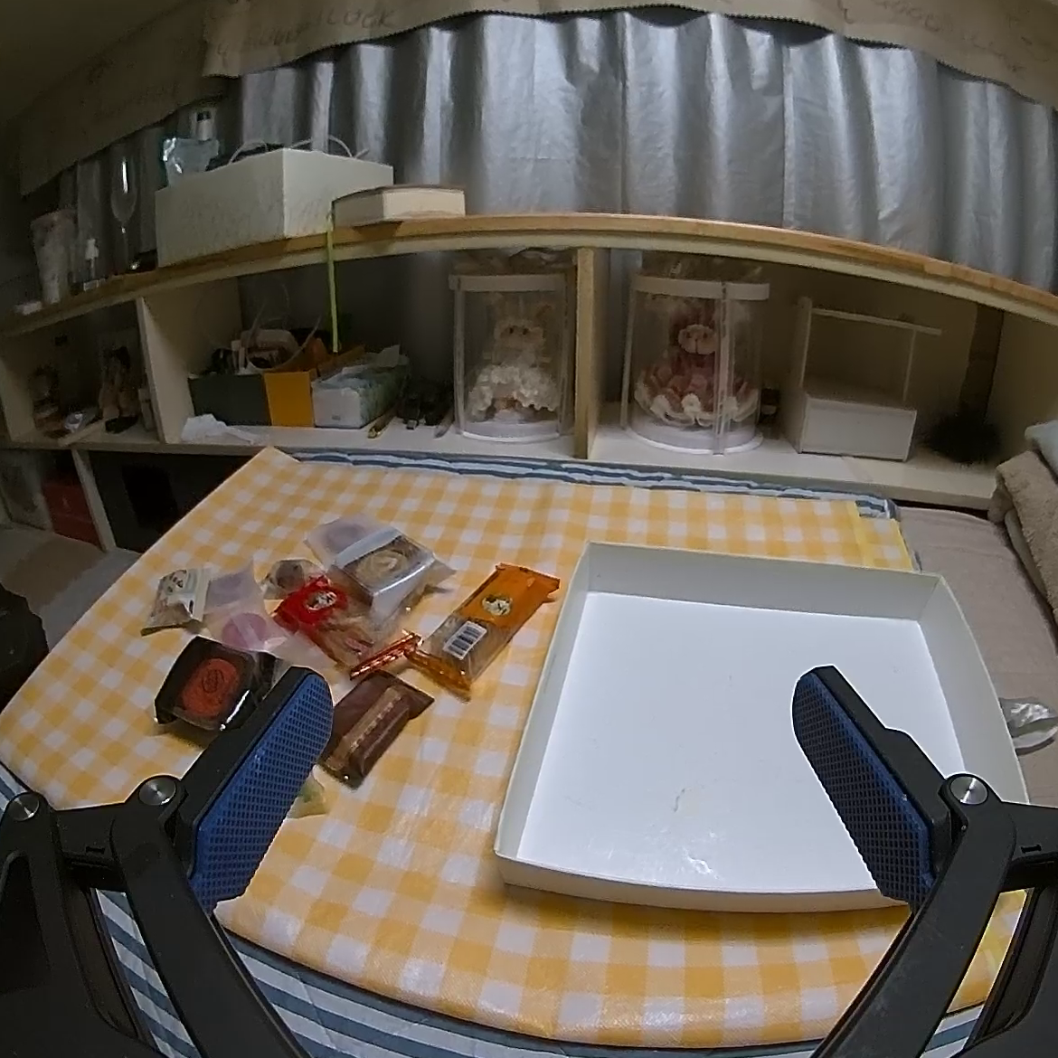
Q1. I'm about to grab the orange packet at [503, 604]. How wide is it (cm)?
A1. roughly 4.3cm

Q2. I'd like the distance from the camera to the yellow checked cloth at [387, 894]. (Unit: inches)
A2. roughly 9.4in

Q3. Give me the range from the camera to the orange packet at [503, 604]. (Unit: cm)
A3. roughly 40.7cm

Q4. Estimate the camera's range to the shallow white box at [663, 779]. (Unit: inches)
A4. roughly 12.2in

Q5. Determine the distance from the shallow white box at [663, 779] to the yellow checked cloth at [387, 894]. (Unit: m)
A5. roughly 0.176m

